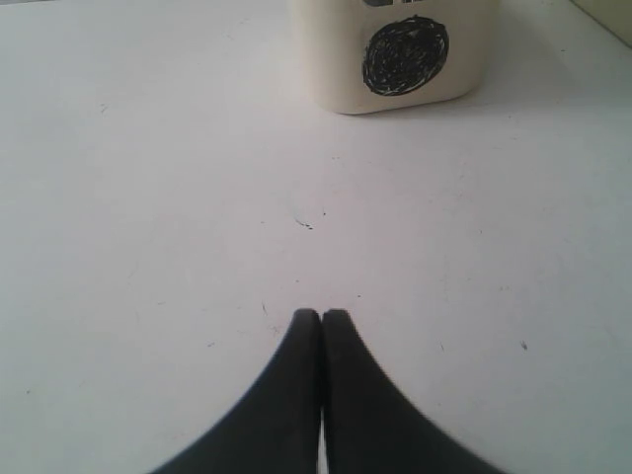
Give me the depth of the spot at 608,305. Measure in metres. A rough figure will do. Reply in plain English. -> Looking through the camera, the spot at 608,305 is about 0.26 metres away.
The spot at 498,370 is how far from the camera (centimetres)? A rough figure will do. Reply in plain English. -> Along the camera's viewing axis, the spot at 498,370 is 23 centimetres out.
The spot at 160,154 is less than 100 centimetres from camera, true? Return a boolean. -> True
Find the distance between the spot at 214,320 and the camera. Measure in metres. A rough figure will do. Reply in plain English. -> In camera coordinates, the spot at 214,320 has a depth of 0.27 metres.
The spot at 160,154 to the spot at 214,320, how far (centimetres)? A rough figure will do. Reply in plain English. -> Measured in 3D, the distance from the spot at 160,154 to the spot at 214,320 is 18 centimetres.
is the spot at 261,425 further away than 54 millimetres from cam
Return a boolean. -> True
